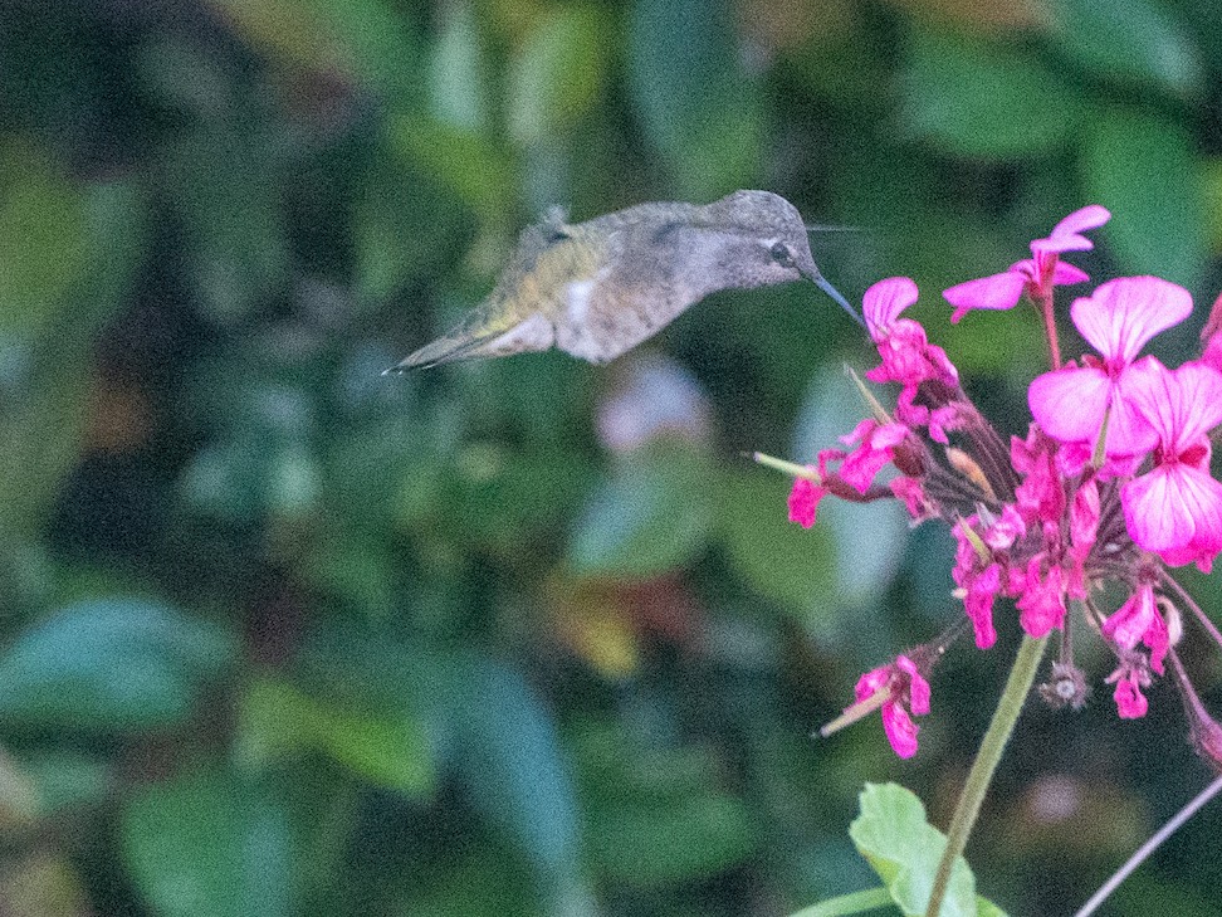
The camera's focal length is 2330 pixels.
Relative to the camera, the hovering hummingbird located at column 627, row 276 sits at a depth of 37.9 cm.
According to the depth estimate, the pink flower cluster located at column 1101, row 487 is 36.6 cm from the camera.
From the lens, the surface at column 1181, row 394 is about 33.6 cm away.
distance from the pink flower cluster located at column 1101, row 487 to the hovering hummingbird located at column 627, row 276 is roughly 8.4 cm
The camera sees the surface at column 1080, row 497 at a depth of 35.4 cm.
